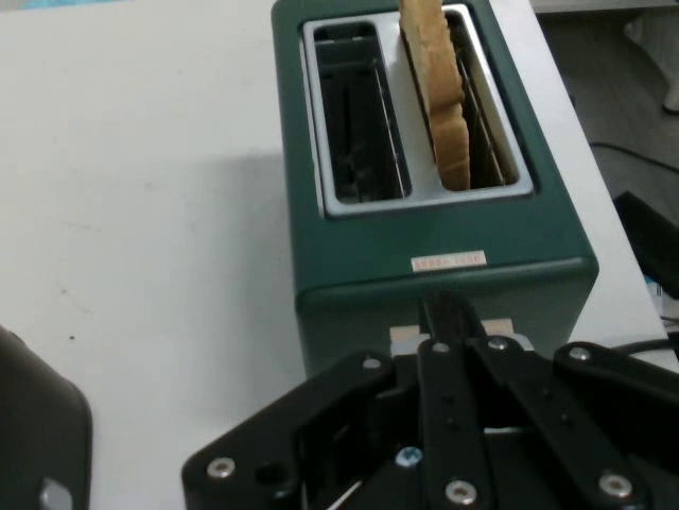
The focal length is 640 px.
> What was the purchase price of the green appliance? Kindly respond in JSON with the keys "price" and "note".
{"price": null, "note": "The purchase price cannot be determined from the photo."}
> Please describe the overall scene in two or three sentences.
A dark green toaster with a silver-coloured top panel stands on a white table, and a slice of bread protrudes from one of its two slots. A black mechanical gripper with visible screws occupies the lower part of the view, in front of the toaster. A dark object is partly visible at the lower left, and some cables can be seen on the right.
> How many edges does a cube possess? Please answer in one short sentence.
A cube possesses twelve edges.
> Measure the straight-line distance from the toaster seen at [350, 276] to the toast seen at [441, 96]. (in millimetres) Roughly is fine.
87 millimeters.
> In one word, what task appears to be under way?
Toasting
